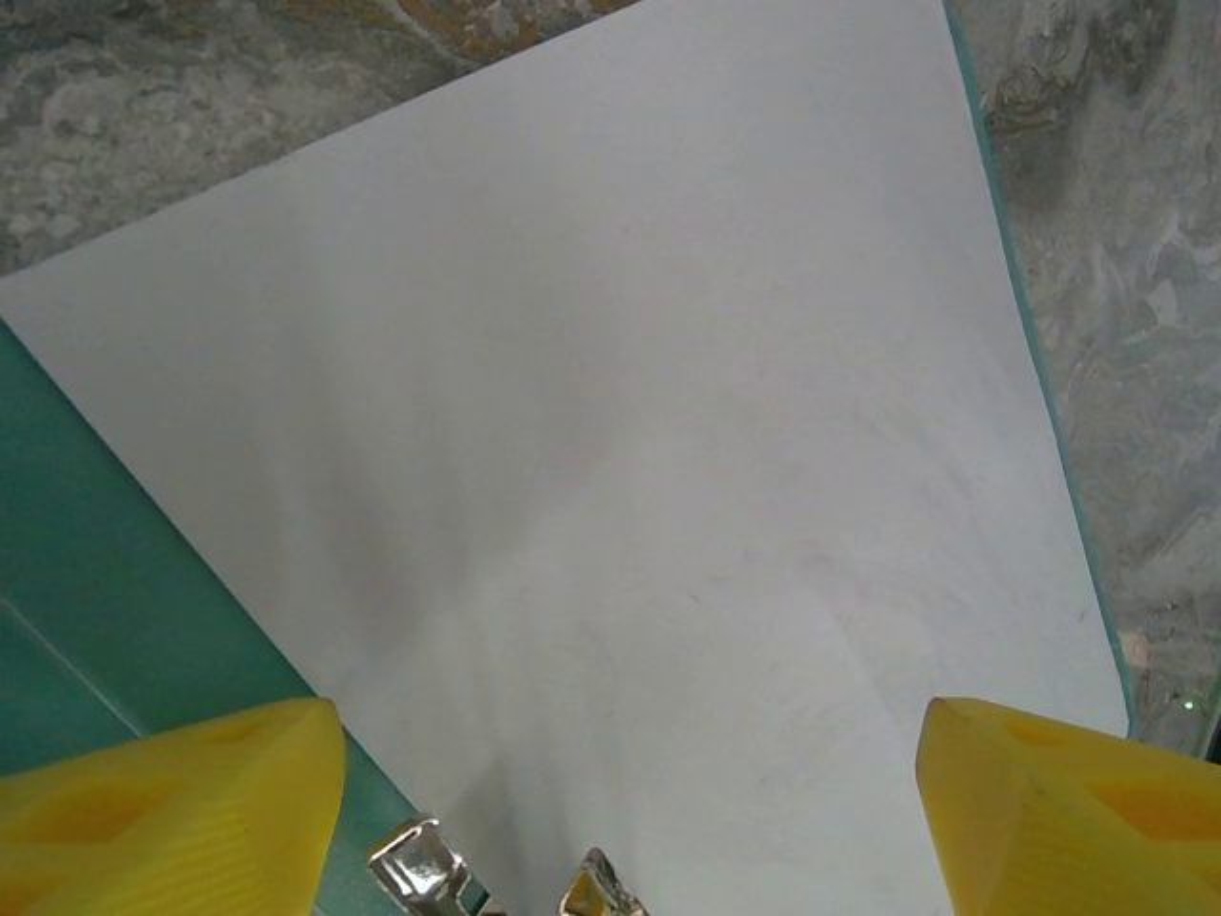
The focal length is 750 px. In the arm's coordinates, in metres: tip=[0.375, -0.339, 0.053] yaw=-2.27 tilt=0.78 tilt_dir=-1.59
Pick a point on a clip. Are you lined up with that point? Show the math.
Clip: at (430, 869)
Spot straight below the gripper: (508, 682)
Offset right in the image ≈ -0.012 m
Offset up in the image ≈ -0.026 m
Image right, in the arm's axes = (cos(yaw), sin(yaw)) = (cos(-2.27), sin(-2.27)) = (-0.644, -0.765)
Image up, in the arm's axes = (-sin(yaw), cos(yaw)) = (0.765, -0.644)
Move = offset right * image right + offset up * image up = -0.012 * (-0.644, -0.765) + (-0.026) * (0.765, -0.644) = (-0.012, 0.026) m
New position = tip + move = (0.375, -0.339) + (-0.012, 0.026) = (0.363, -0.313) m
Distance to move = sqrt((-0.012)^2 + 0.026^2) = 0.029 m
Lined up (within 0.02 m)? 0.029 >= 0.02, so no
